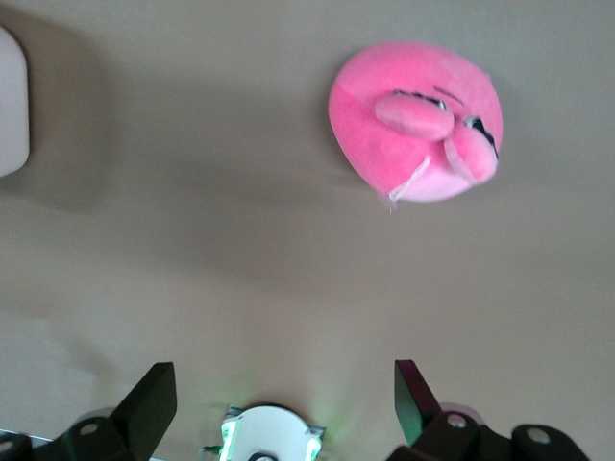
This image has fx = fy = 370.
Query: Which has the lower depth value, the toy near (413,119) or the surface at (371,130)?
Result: The closer one is the toy near (413,119).
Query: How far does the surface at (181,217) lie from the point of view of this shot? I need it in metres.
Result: 0.551 m, roughly.
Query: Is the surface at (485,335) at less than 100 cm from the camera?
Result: Yes.
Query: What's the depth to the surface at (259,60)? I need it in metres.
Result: Estimated at 0.453 m.
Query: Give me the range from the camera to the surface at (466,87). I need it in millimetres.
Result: Its depth is about 347 mm.
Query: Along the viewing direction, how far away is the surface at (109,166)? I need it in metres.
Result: Depth: 0.529 m.
